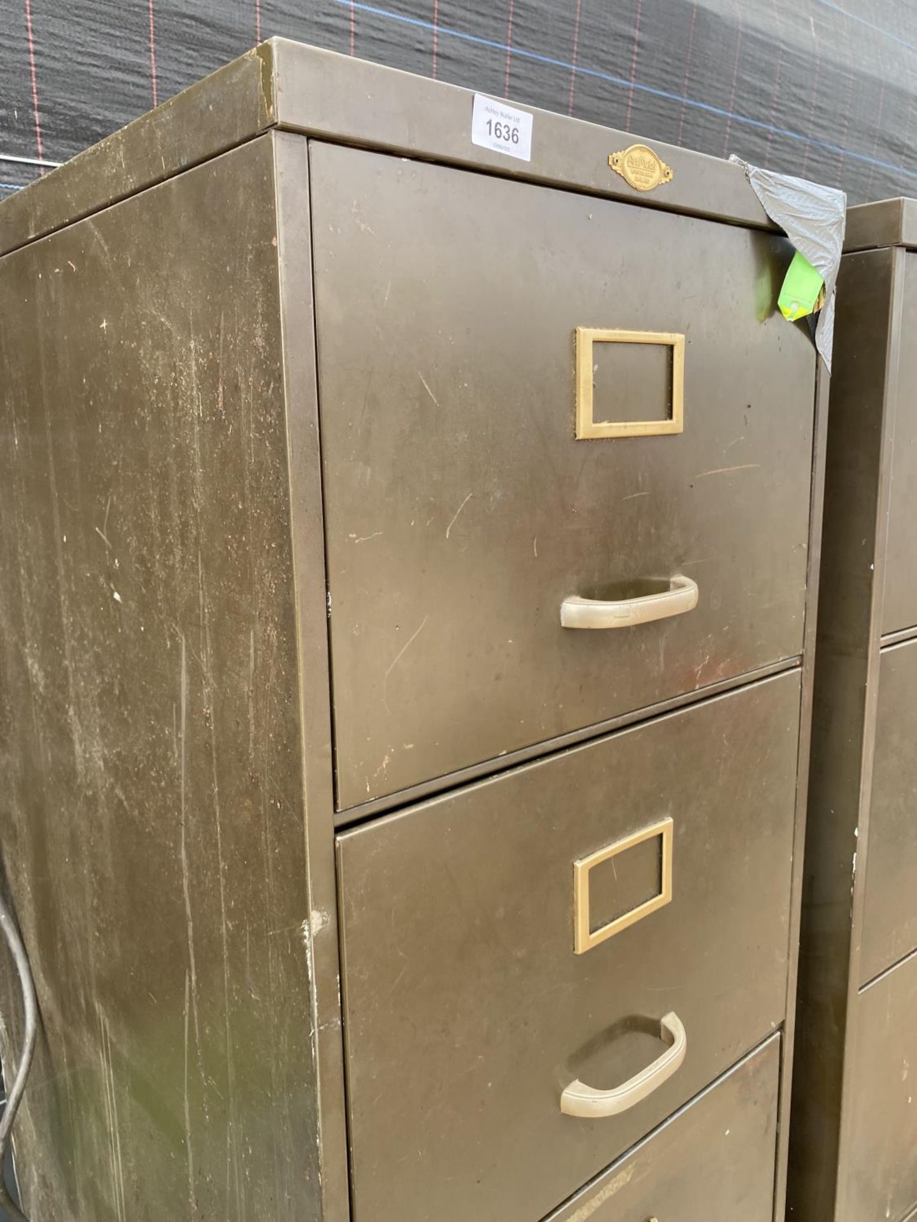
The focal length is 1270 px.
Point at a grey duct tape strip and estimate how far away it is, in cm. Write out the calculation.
Position in the image: (807, 231)
Endpoints: (785, 175), (829, 370)
Size in the image = √((829 − 785)² + (370 − 175)²) = 200 px
Physical size ≈ 13.2 cm
Distance = focal length × physical size / size in the image = 1270 × 13.2 / 200 = 83.8 cm
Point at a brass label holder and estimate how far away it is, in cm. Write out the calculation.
Position in the image: (635, 913)
Endpoints: (574, 948), (672, 821)
Size in the image = √((672 − 574)² + (948 − 821)²) = 160 px
Physical size ≈ 9.8 cm
Distance = focal length × physical size / size in the image = 1270 × 9.8 / 160 = 77.8 cm
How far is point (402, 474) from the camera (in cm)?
63.9
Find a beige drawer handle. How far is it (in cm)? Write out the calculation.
Position in the image: (630, 608)
Endpoints: (560, 618), (696, 596)
Size in the image = √((696 − 560)² + (618 − 596)²) = 138 px
Physical size ≈ 7.8 cm
Distance = focal length × physical size / size in the image = 1270 × 7.8 / 138 = 71.8 cm
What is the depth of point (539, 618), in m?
0.71
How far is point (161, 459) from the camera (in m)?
0.69
